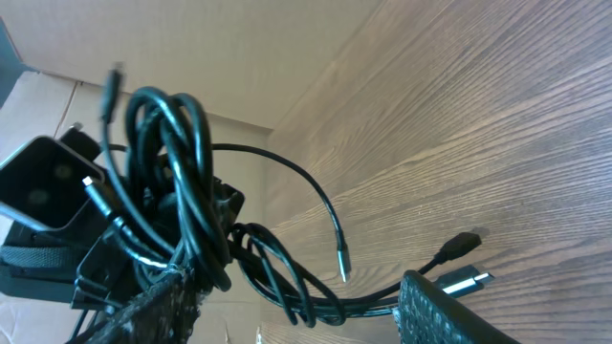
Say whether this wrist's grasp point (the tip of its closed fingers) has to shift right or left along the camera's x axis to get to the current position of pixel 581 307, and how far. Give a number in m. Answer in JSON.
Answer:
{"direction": "right", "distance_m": 0.258}

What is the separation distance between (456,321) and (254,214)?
105.4 centimetres

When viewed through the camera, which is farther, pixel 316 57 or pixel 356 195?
pixel 316 57

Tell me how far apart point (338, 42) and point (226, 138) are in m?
0.56

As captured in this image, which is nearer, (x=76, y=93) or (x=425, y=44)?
(x=425, y=44)

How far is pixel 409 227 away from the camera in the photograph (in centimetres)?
48.7

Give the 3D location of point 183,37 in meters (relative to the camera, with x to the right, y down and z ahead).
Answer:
(-0.299, -0.330, 0.768)

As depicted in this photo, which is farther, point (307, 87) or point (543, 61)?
point (307, 87)

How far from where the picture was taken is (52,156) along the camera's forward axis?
0.572ft

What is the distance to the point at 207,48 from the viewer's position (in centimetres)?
80.0

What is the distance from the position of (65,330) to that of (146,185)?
2.913ft

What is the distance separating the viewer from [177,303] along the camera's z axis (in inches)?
2.95

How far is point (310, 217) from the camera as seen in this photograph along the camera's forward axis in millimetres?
788

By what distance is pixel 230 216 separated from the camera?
180mm

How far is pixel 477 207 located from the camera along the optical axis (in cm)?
39.1

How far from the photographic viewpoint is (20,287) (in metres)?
0.23

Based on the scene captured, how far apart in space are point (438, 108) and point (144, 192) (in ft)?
1.45

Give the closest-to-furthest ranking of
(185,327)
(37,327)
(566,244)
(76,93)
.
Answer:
(185,327) < (566,244) < (37,327) < (76,93)

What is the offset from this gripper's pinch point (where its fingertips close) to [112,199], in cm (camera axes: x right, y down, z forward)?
(-9.5, -2.0, 5.9)

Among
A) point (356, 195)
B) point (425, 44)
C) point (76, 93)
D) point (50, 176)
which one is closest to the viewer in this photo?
point (50, 176)

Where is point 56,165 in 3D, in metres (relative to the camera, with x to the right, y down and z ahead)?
(-0.141, -0.002, 0.175)

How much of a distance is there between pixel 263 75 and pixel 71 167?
2.506 ft

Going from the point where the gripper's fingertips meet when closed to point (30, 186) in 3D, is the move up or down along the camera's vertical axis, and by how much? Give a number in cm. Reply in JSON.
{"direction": "up", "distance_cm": 2.6}

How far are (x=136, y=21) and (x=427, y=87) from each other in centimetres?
67.3

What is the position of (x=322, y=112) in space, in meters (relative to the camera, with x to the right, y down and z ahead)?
(0.051, -0.154, 0.825)

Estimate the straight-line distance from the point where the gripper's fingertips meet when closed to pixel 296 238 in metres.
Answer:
0.76

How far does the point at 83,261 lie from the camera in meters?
0.17
